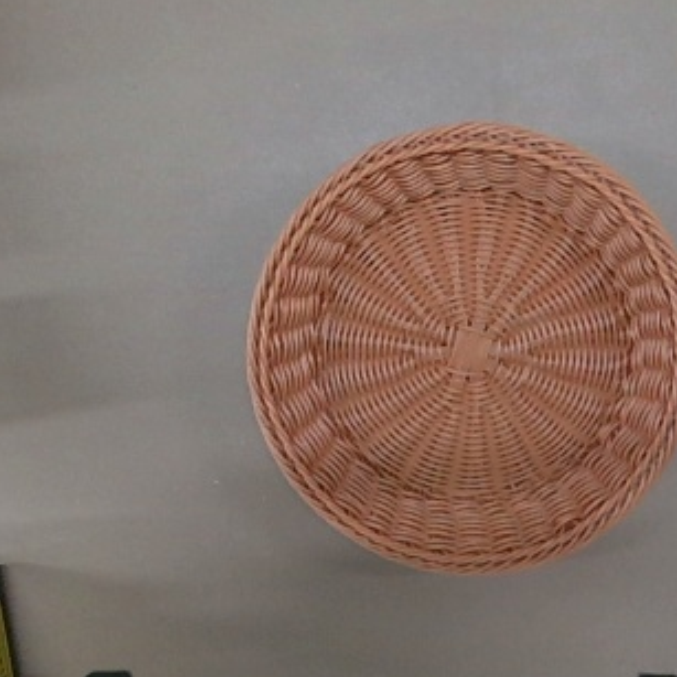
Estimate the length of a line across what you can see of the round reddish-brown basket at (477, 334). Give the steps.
Physical span ≈ 29.2 cm
Opposite edges: (474, 124), (474, 572)
Span in pixels = 572 - 124 = 448 px
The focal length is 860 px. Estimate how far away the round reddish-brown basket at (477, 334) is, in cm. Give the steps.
Depth = focal length · physical span / span in pixels = 860 · 29.2 / 448 = 56.1 cm
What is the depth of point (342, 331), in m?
0.596
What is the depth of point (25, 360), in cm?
61.3
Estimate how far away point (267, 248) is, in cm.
59.9
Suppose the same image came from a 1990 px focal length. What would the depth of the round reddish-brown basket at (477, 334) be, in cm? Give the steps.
Depth = focal length · physical span / span in pixels = 1990 · 29.2 / 448 = 129.7 cm
